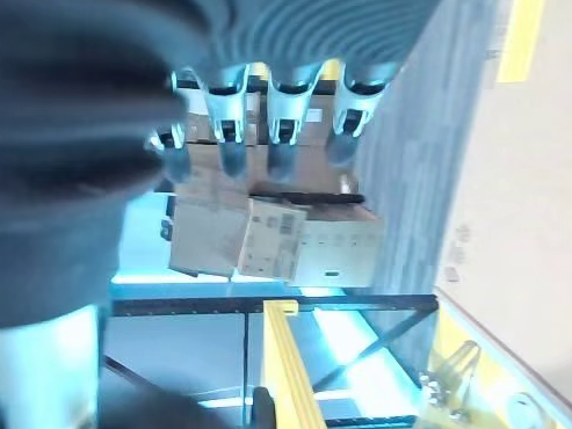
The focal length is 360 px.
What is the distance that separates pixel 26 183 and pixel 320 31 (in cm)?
6.6

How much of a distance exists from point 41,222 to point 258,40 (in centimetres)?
5.7

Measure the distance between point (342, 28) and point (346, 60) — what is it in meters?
0.012

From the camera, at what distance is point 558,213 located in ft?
1.474

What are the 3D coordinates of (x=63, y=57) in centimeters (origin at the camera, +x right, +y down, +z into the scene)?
(-3.3, -2.3, 5.1)

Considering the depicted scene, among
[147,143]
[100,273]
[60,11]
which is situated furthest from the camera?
[100,273]

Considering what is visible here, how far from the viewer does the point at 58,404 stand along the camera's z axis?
0.341ft

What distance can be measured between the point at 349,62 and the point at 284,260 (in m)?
1.487

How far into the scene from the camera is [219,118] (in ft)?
0.544

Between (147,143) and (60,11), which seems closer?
(60,11)

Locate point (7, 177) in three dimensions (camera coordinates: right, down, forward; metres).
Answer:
(-0.045, -0.006, 0.055)

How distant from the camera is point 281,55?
0.284 feet

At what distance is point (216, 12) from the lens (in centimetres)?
6.8

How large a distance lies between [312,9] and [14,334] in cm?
10.2

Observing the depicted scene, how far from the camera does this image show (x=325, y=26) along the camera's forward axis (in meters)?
0.081

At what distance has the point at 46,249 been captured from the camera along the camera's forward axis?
0.068 meters

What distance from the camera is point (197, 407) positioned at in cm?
18.0

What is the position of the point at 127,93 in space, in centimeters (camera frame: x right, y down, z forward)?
(-2.6, -2.0, 5.9)

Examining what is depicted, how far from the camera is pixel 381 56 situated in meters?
0.095

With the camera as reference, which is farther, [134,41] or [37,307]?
[37,307]

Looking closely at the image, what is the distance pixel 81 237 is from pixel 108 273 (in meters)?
0.033

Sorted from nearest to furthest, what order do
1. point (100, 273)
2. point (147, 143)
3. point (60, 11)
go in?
point (60, 11), point (147, 143), point (100, 273)

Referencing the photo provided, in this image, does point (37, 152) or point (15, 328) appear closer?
point (37, 152)
